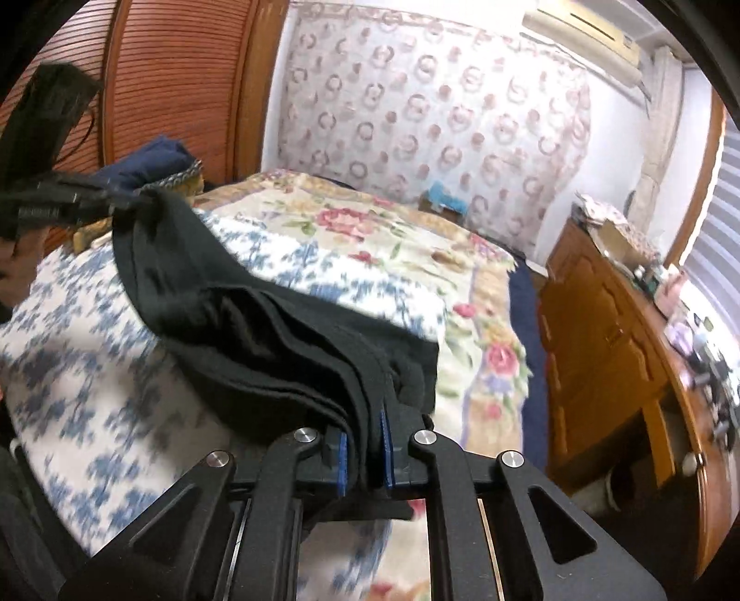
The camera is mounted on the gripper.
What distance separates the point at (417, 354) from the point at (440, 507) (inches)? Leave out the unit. 8.4
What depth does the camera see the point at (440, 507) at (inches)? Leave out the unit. 2.1
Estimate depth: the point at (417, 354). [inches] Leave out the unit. 10.4
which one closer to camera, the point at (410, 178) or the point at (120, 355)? point at (120, 355)
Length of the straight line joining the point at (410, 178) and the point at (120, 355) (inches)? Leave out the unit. 80.4
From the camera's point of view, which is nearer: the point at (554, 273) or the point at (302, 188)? point at (302, 188)
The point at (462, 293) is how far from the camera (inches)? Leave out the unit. 35.6
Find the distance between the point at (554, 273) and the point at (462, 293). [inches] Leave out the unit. 50.7
